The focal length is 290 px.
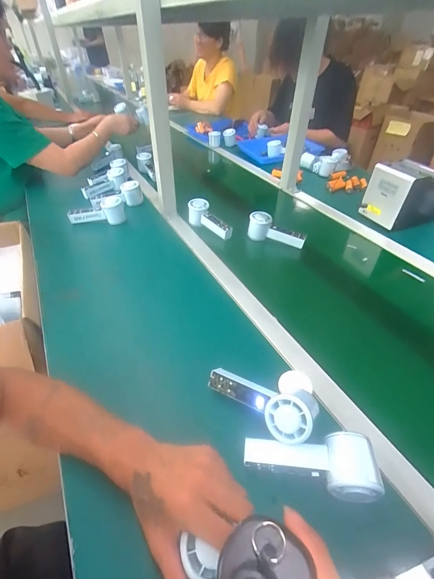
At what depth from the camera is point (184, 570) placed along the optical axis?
0.819ft

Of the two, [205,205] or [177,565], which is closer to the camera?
[177,565]

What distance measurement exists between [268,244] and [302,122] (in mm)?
402

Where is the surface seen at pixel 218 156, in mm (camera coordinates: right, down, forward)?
(8, -637, 1396)

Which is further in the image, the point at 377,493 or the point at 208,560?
the point at 377,493

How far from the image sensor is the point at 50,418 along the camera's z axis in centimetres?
35.0

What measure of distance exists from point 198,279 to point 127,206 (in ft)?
1.107

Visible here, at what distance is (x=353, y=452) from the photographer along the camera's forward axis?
33.4 centimetres

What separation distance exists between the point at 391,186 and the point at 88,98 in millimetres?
2355

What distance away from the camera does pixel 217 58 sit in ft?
6.103

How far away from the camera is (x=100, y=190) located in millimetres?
941

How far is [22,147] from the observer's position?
84.5cm

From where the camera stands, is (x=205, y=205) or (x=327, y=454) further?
(x=205, y=205)

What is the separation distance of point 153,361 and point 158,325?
0.429ft

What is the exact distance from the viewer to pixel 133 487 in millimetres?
298

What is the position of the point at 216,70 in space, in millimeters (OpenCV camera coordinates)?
(-5, -1300, 1733)

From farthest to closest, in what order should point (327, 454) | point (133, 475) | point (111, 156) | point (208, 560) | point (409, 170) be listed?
point (111, 156)
point (409, 170)
point (327, 454)
point (133, 475)
point (208, 560)

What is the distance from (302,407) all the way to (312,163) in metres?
1.007

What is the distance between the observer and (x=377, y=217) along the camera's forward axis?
791 mm

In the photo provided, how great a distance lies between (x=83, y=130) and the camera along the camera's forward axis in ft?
3.767

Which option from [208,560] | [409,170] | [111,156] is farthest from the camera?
[111,156]

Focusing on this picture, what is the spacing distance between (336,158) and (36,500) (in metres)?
1.260

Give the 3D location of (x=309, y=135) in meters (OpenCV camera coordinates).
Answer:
(0.422, -0.702, 1.331)
